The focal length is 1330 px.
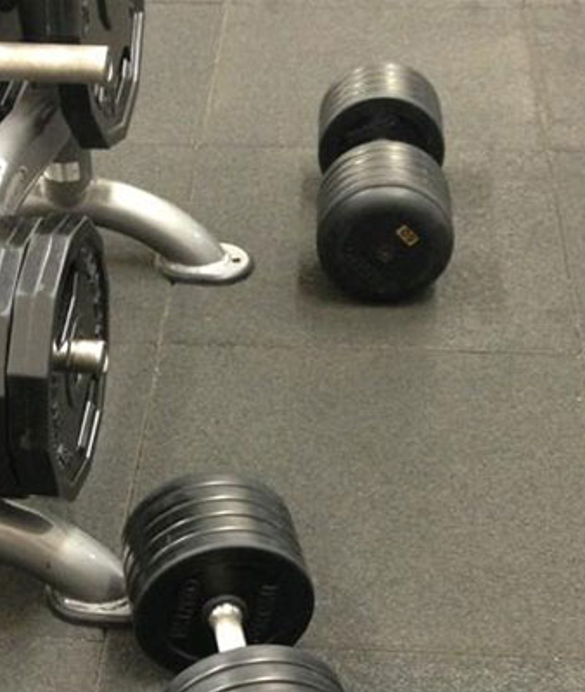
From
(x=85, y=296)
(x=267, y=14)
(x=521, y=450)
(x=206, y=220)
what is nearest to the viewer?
(x=85, y=296)

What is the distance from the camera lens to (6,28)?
6.23 feet

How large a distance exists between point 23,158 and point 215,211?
2.28 ft

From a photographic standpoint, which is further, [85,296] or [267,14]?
[267,14]

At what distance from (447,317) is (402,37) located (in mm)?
958

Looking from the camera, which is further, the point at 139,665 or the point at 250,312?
the point at 250,312

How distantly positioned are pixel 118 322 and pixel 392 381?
1.55 feet

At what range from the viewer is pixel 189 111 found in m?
2.73

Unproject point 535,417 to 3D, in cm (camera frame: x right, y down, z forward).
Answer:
(37, 11, 207)

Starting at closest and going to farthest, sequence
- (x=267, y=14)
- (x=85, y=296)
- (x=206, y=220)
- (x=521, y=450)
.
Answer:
(x=85, y=296) < (x=521, y=450) < (x=206, y=220) < (x=267, y=14)

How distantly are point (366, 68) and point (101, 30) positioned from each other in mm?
684

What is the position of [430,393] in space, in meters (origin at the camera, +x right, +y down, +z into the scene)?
(0.22, 0.08, 2.11)

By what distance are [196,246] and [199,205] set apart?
0.71ft

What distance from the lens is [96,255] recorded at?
1.67m

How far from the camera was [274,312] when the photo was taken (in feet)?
7.40

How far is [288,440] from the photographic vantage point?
2.02 meters

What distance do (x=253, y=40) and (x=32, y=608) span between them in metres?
1.59

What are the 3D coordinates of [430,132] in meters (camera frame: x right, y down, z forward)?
(0.24, -0.38, 2.37)

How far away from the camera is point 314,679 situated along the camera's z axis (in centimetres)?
144

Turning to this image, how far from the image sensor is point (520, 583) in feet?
5.95

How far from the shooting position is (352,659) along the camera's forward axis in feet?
5.63

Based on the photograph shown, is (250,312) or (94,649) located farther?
(250,312)

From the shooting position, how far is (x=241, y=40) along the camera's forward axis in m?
2.95
